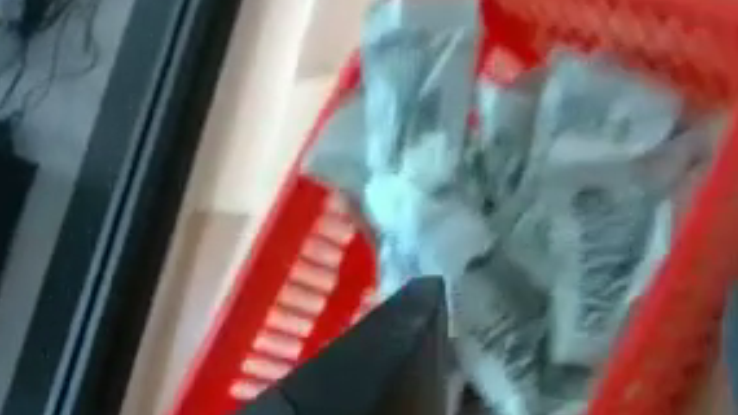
Operator: Pixel (135, 182) nearer to the lens than the red latticed basket at (703, 29)? Write 1 for yes and 0 for no.
Robot: 0
Operator: If you measured straight from the red latticed basket at (703, 29) to pixel (135, 182) with a ruler, what would you get? Report lengths in inches. Tell me briefly.
Robot: Around 10 inches.
Operator: How far from the camera would you say pixel (467, 392) is? Report lengths in inches. Tell me briefly.
Robot: 8 inches.
Operator: How far does pixel (40, 9) lie from the point of view of this shot? Report lengths in inches. Tell me briefly.
Robot: Around 110 inches.
Operator: Pixel (314, 58) farther than pixel (293, 379) by? Report lengths in inches. Tell me briefly.
Robot: Depth difference is 10 inches.
Operator: Estimate the distance from the camera to pixel (112, 169). Report lengths in inches. Tell me briefly.
Robot: 86 inches.
